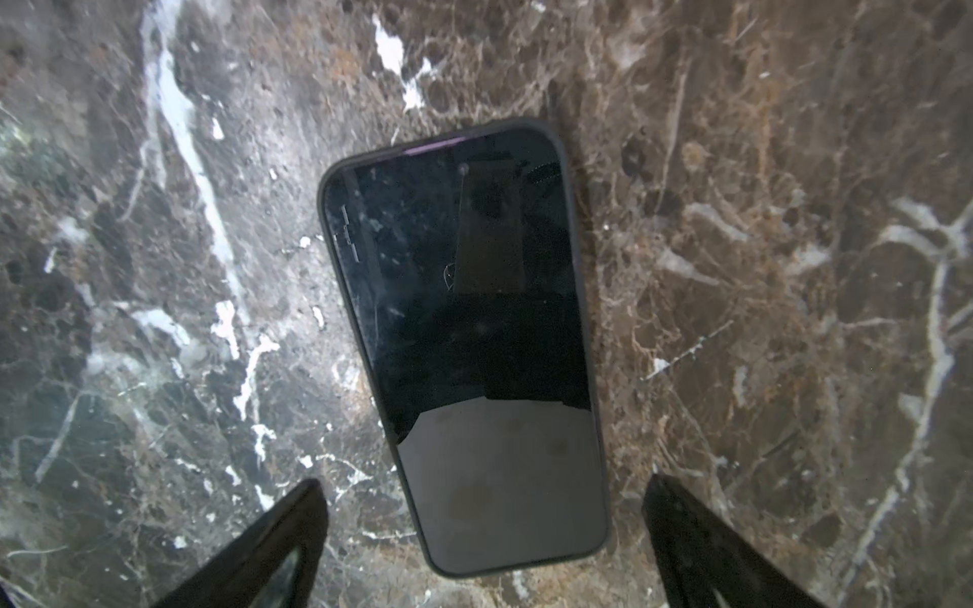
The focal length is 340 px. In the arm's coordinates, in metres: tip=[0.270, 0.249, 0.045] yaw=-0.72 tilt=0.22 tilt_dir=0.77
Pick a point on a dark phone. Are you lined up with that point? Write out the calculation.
Dark phone: at (469, 342)
Where the gripper would land: (481, 426)
Offset right in the image ≈ -0.004 m
Offset up in the image ≈ 0.032 m
Image right, in the arm's axes = (cos(yaw), sin(yaw)) = (cos(-0.72), sin(-0.72)) = (0.752, -0.659)
Image up, in the arm's axes = (-sin(yaw), cos(yaw)) = (0.659, 0.752)
Move = offset right × image right + offset up × image up = -0.004 × (0.752, -0.659) + 0.032 × (0.659, 0.752) = (0.018, 0.027) m
Goal = tip + move = (0.270, 0.249) + (0.018, 0.027) = (0.288, 0.276) m
Distance to move = √(0.018² + 0.027²) = 0.032 m
Lined up (within 0.02 m)? 0.032 ≥ 0.02, so no
